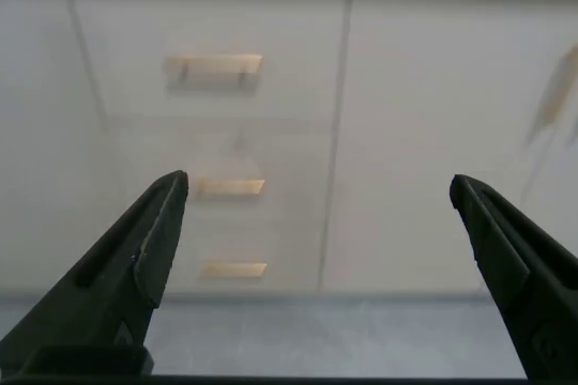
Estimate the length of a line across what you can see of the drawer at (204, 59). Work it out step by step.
True size ≈ 38.5 cm
Edges: (90, 58), (336, 61)
Size in pixels = √((336 − 90)² + (61 − 58)²) = 246 px
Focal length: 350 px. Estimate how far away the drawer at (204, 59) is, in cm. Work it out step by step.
Distance = focal length × true size ÷ size in pixels = 350 × 38.5 ÷ 246 = 54.8 cm
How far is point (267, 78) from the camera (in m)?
0.575
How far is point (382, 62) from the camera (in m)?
0.570
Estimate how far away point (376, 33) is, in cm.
54.3
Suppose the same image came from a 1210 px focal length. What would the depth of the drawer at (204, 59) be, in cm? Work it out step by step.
Distance = focal length × true size ÷ size in pixels = 1210 × 38.5 ÷ 246 = 189.4 cm
